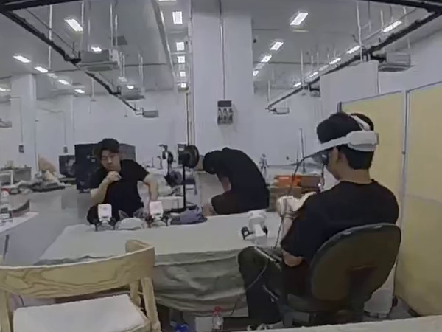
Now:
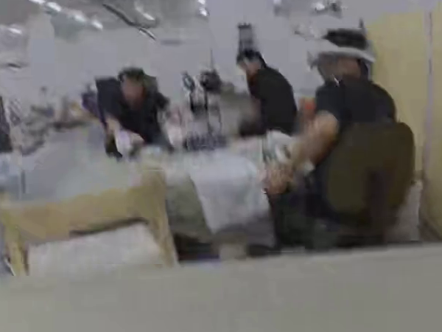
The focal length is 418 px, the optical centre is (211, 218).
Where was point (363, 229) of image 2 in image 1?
[342, 309]
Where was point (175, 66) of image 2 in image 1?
[153, 138]
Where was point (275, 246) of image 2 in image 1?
[251, 316]
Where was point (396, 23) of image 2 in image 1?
[373, 106]
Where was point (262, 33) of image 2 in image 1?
[241, 110]
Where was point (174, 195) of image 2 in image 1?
[158, 267]
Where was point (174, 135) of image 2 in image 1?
[153, 207]
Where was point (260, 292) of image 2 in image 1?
out of view
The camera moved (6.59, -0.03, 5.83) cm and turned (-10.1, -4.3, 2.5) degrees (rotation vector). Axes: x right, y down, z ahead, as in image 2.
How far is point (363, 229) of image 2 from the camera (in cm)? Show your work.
Match in image 1: (342, 309)
Lens distortion: too large to triangulate
Depth by eye: about 168.0 cm
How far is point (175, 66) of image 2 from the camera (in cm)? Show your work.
Match in image 1: (153, 138)
Lens distortion: too large to triangulate
Depth by eye: about 709.5 cm
